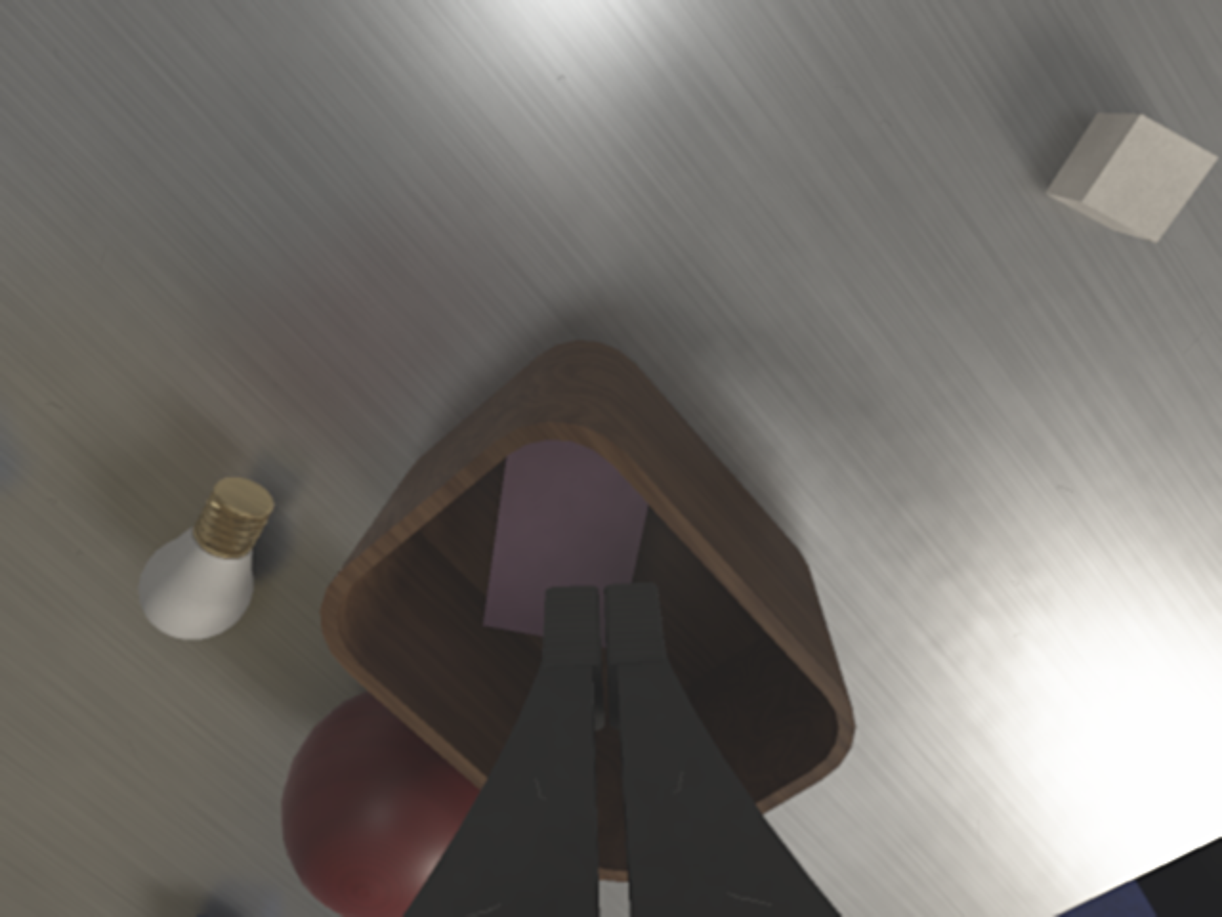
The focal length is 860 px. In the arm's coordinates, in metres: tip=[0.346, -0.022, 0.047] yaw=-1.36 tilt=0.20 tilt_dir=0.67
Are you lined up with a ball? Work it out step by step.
Ball: at (369, 810)
Going straight down, the gripper lands at: (619, 476)
Error right in the picture ≈ -0.067 m
Error up in the picture ≈ -0.079 m
Picture right, in the arm's axes = (cos(yaw), sin(yaw)) = (cos(-1.36), sin(-1.36)) = (0.209, -0.978)
Picture up, in the arm's axes = (-sin(yaw), cos(yaw)) = (0.978, 0.209)
Move = error right × picture right + error up × picture up = -0.067 × (0.209, -0.978) + (-0.079) × (0.978, 0.209) = (-0.091, 0.049) m
Target = tip + move = (0.346, -0.022) + (-0.091, 0.049) = (0.255, 0.027) m
Length of the move = √((-0.091)² + 0.049²) = 0.103 m
Lined up (within 0.02 m)? 0.103 ≥ 0.02, so no
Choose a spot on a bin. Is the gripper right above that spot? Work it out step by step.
Bin: at (711, 640)
Going straight down, the gripper lands at: (619, 476)
Error right in the picture ≈ 0.025 m
Error up in the picture ≈ -0.064 m
Picture right, in the arm's axes = (cos(yaw), sin(yaw)) = (cos(-1.36), sin(-1.36)) = (0.209, -0.978)
Picture up, in the arm's axes = (-sin(yaw), cos(yaw)) = (0.978, 0.209)
Move = error right × picture right + error up × picture up = 0.025 × (0.209, -0.978) + (-0.064) × (0.978, 0.209) = (-0.057, -0.038) m
Target = tip + move = (0.346, -0.022) + (-0.057, -0.038) = (0.289, -0.060) m
Length of the move = √((-0.057)² + (-0.038)²) = 0.069 m
Lined up (within 0.02 m)? 0.069 ≥ 0.02, so no
